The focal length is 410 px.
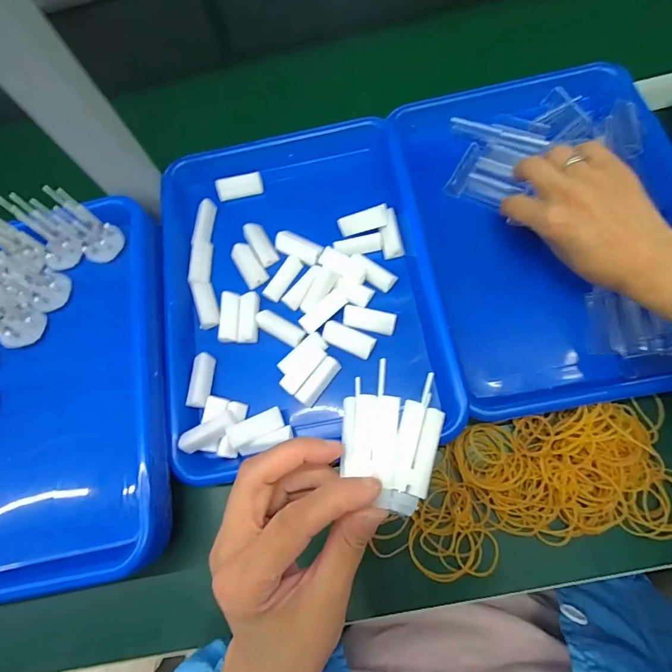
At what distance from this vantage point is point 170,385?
1.172 feet

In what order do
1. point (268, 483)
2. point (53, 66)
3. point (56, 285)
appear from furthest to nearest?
point (56, 285) > point (53, 66) > point (268, 483)

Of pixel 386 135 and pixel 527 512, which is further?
pixel 386 135

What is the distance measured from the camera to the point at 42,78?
0.298m

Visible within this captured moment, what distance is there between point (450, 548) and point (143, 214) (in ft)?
1.309

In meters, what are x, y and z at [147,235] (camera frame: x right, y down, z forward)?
(-0.179, -0.095, 0.388)

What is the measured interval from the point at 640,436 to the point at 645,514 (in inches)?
2.22

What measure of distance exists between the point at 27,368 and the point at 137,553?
8.48 inches

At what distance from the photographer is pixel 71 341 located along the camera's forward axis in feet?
1.308

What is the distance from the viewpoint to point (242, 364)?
14.94 inches

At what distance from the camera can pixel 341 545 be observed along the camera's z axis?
0.200 metres

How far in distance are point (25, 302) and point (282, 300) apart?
234 mm

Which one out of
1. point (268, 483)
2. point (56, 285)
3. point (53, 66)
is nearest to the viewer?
point (268, 483)

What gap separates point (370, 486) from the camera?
190 millimetres

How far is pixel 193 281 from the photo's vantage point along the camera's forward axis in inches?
15.47

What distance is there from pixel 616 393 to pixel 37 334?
49.8 centimetres

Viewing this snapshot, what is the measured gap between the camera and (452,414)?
0.324 m

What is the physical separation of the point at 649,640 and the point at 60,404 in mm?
543

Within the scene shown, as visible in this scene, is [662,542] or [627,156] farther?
[627,156]

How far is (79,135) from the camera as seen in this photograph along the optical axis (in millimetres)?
341

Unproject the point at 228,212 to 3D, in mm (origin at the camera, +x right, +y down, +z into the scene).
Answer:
(-116, -133, 438)

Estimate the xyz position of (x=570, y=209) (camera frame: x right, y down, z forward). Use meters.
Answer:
(0.177, -0.096, 0.308)

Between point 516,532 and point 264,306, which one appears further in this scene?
point 264,306
